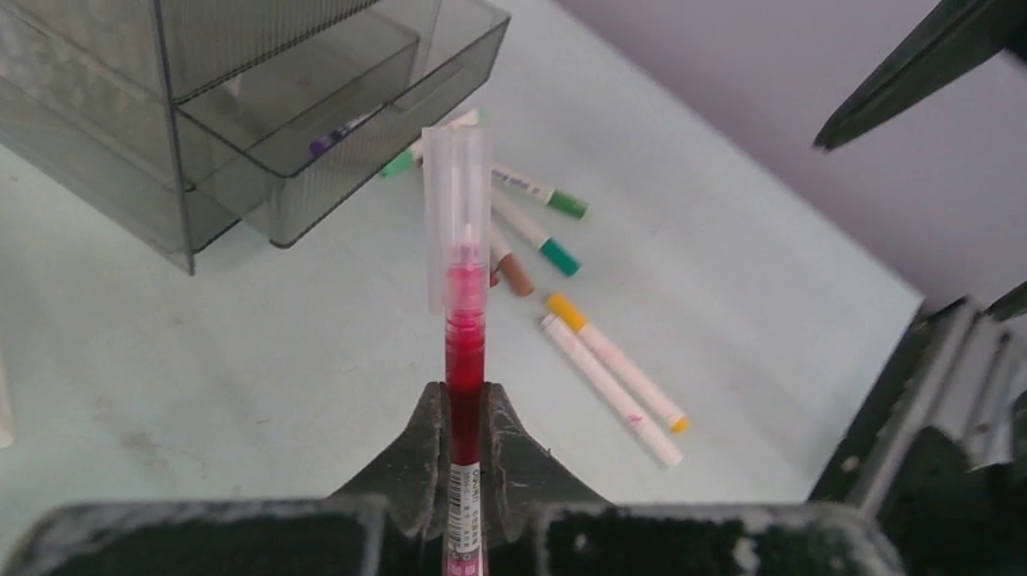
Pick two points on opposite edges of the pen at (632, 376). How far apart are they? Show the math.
Actual size ≈ 12.2 cm
Endpoints: (550, 296), (685, 428)
Apparent size = √((685 - 550)² + (428 - 296)²) = 189 px
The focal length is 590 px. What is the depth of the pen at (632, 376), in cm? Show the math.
Depth = focal length × actual size / apparent size = 590 × 12.2 / 189 = 38.1 cm
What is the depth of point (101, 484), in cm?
26.2
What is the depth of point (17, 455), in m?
0.259
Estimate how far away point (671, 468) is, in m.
0.359
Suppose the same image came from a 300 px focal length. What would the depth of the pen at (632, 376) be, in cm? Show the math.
Depth = focal length × actual size / apparent size = 300 × 12.2 / 189 = 19.4 cm
